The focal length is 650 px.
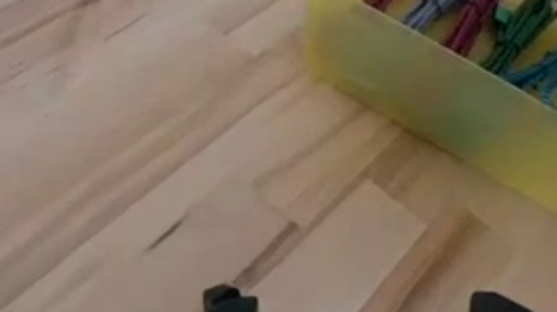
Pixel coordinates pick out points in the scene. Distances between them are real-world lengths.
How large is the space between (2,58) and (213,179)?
0.13m

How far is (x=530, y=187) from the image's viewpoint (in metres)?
0.36

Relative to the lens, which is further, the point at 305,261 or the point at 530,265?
the point at 530,265

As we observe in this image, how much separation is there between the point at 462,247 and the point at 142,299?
0.552 ft

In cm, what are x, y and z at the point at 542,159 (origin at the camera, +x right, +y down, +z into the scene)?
(14.1, 0.2, 33.7)

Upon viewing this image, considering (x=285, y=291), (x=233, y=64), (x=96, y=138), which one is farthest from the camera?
(x=233, y=64)

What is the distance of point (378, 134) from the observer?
0.37 meters

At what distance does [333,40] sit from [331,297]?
0.450 feet

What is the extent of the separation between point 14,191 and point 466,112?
0.748 ft

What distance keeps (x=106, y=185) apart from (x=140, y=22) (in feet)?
0.37

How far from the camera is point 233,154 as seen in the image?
0.34 metres

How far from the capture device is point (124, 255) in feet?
0.98

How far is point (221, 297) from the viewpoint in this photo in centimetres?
29.3

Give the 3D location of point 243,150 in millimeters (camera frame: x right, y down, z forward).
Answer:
(-18, -3, 347)

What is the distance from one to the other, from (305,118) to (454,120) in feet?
0.27

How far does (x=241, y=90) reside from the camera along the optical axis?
1.219ft

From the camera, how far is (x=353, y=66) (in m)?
0.36

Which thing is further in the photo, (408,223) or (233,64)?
(233,64)

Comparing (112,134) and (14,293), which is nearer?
(14,293)

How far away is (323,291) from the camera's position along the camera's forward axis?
0.31m

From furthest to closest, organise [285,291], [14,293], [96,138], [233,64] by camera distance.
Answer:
[233,64] > [96,138] > [285,291] > [14,293]

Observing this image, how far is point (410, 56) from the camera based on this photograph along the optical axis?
327mm

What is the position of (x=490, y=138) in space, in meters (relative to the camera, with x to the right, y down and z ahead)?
(0.115, -0.009, 0.346)
